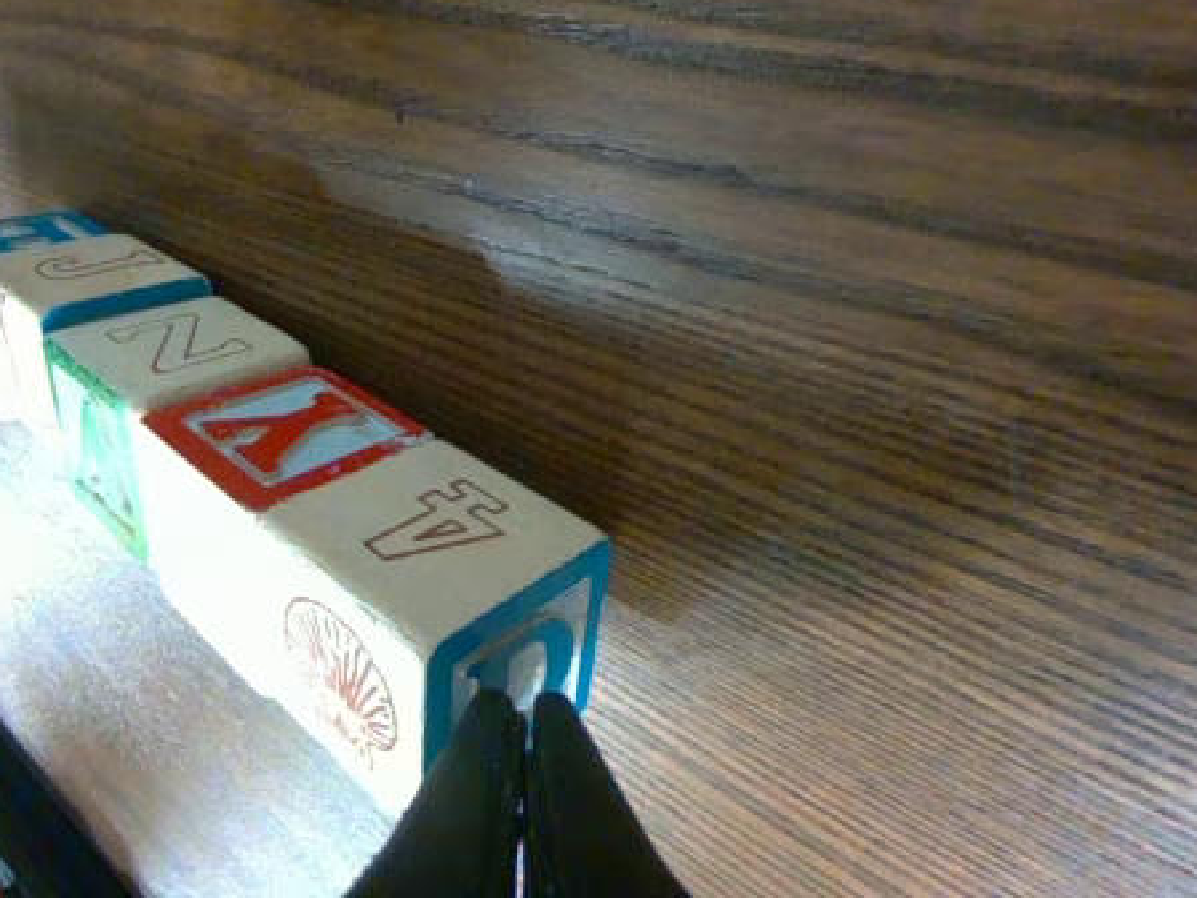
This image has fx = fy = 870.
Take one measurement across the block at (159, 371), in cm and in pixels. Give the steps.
Actual span ≈ 3.8 cm
Opposite edges: (72, 476), (221, 298)
Apparent span = √((221 - 72)² + (476 - 298)²) = 232 px
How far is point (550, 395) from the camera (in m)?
0.11
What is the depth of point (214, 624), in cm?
11.7
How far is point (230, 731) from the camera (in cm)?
22.7
